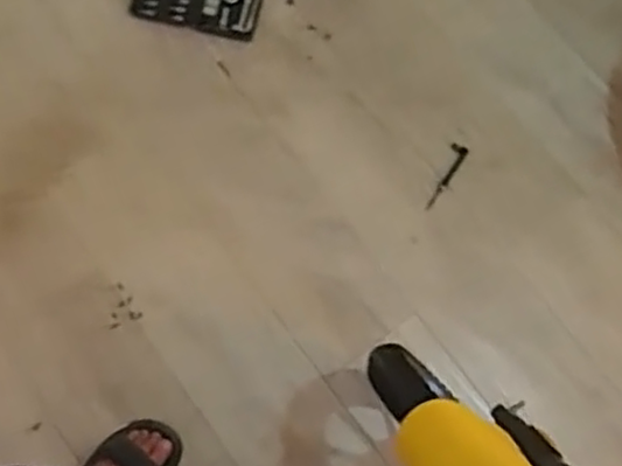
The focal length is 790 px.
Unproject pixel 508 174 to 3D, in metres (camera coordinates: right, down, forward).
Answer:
(0.357, -0.106, 1.432)

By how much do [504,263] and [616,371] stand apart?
0.864 ft

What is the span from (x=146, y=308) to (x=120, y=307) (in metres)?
0.043

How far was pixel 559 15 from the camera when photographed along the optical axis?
1.533 m

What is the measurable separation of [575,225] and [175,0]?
846 mm

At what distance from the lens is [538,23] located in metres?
1.521

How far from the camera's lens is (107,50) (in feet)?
4.758

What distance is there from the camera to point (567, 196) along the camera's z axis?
1416mm

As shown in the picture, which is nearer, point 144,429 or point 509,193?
point 144,429

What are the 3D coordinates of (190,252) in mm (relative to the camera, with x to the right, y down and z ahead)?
(-209, 34, 1372)

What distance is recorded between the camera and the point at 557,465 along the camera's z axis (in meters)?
0.942

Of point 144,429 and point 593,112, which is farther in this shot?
point 593,112

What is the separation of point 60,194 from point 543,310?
86.2cm

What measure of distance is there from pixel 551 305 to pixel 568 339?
65 millimetres

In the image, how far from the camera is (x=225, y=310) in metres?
1.350

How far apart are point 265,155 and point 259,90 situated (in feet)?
0.424

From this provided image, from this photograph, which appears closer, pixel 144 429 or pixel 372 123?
pixel 144 429

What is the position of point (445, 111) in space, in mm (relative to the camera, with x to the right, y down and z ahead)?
(249, -225, 1464)

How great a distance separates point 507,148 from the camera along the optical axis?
1.450 metres

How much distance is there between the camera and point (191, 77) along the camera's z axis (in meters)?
1.459

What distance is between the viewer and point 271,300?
1358 mm
